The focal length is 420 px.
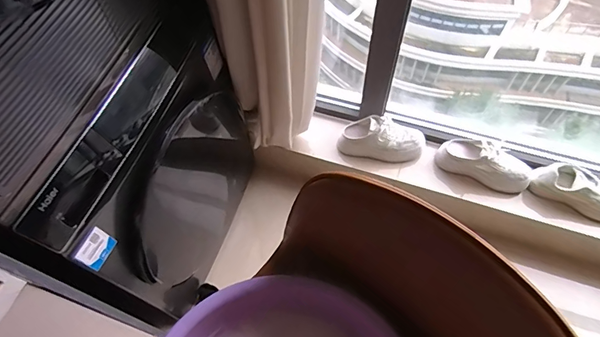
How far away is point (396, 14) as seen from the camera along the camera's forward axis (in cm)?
105.2

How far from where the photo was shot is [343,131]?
1.378 meters

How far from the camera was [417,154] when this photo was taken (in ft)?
4.475

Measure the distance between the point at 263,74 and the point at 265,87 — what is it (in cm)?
3.4

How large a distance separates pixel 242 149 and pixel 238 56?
0.445 meters

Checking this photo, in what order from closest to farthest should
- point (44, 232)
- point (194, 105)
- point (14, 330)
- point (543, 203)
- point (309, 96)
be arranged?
point (14, 330) < point (44, 232) < point (194, 105) < point (309, 96) < point (543, 203)

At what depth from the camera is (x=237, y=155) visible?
1421 millimetres

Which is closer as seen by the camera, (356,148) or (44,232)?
(44,232)

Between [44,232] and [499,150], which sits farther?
[499,150]

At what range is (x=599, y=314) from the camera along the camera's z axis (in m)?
1.401

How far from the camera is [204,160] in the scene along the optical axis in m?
1.380

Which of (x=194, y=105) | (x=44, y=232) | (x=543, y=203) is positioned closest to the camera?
(x=44, y=232)

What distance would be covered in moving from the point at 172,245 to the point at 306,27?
726 mm

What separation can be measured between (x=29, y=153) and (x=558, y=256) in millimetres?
1538

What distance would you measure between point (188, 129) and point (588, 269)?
136.8 centimetres

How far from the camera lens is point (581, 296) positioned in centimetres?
141.5

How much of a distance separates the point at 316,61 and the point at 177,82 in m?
0.340

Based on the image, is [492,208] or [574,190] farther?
[492,208]

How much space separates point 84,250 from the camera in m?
0.729

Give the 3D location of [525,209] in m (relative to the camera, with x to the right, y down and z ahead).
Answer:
(0.715, 0.130, 1.353)

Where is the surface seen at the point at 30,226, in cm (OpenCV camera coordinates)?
(-45.8, 9.8, 70.0)

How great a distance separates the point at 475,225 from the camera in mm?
1435

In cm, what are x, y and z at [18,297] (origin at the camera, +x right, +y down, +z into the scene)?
(-43.7, 20.0, 63.6)
